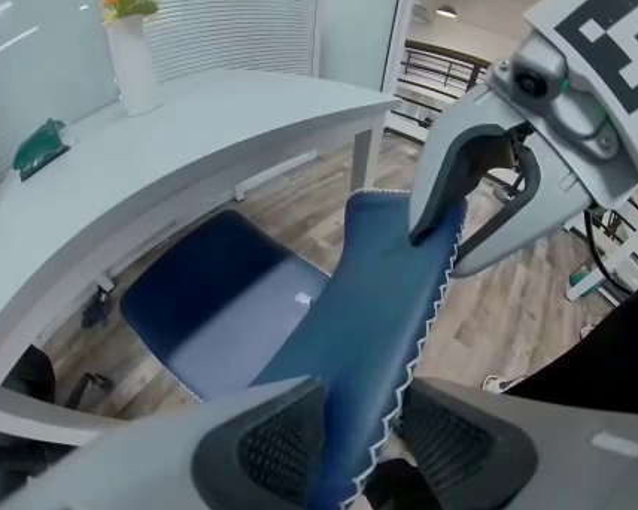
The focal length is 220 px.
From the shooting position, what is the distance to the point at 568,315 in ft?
2.578

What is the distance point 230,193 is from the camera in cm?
142.4

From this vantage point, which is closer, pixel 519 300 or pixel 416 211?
pixel 416 211

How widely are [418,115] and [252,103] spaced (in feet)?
7.973

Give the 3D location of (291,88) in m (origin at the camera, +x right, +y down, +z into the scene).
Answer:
(-0.080, -0.402, 0.486)

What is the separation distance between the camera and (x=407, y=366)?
87 millimetres

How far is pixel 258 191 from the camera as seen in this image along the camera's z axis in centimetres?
151.0

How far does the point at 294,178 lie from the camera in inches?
63.42

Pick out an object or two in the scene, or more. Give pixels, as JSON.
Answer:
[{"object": "backrest", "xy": [367, 296]}, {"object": "seat", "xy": [210, 301]}, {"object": "white vase", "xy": [131, 60]}]

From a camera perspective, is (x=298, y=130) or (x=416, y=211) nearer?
(x=416, y=211)

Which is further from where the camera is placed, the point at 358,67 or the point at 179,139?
the point at 358,67

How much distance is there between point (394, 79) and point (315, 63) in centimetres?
105.6

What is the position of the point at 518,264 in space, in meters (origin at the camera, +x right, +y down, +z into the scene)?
(1.216, 0.045, 1.047)

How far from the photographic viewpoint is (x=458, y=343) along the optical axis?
2.616 feet

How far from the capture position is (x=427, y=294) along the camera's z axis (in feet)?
0.337

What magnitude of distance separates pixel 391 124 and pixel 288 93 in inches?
88.47

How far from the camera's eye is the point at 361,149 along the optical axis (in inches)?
22.05

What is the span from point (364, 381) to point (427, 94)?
270.9 centimetres
